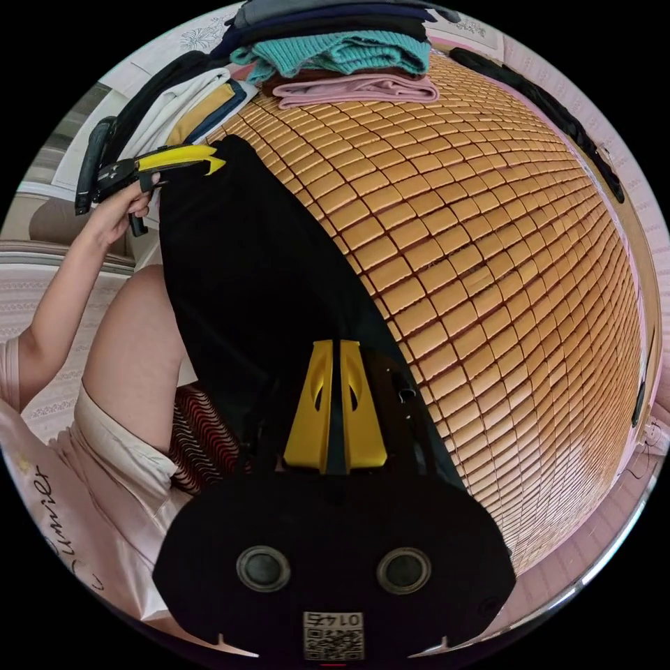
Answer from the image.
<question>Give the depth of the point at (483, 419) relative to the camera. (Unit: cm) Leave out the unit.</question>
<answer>17.6</answer>
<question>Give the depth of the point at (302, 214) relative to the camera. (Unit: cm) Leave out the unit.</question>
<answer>18.0</answer>
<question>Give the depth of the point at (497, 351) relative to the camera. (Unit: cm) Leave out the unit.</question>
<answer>17.0</answer>
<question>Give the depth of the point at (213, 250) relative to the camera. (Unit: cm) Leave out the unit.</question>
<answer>19.1</answer>
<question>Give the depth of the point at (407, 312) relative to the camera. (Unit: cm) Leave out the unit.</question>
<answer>18.0</answer>
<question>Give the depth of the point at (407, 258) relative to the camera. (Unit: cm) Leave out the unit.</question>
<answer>17.6</answer>
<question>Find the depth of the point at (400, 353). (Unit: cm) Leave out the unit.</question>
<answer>18.1</answer>
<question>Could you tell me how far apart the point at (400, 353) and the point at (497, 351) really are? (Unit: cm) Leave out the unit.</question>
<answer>11.6</answer>
